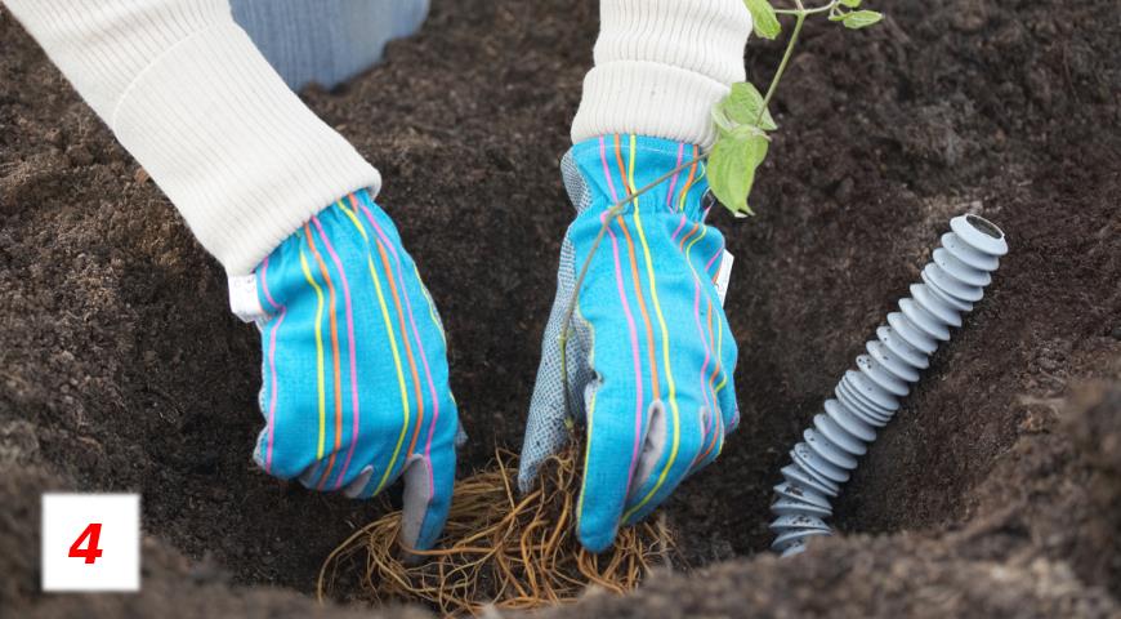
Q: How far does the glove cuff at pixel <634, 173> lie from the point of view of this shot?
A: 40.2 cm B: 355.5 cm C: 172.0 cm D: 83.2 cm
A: D
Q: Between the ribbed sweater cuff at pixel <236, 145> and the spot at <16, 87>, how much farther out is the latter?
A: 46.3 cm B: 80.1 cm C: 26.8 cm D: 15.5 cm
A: D
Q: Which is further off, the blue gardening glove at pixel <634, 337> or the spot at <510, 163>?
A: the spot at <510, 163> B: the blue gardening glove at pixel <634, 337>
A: A
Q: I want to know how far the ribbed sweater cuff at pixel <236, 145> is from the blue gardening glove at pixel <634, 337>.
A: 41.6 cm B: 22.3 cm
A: B
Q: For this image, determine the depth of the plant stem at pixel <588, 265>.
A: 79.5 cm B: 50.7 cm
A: A
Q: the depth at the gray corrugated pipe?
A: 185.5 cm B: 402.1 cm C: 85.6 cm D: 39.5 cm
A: C
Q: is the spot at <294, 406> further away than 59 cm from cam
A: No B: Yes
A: B
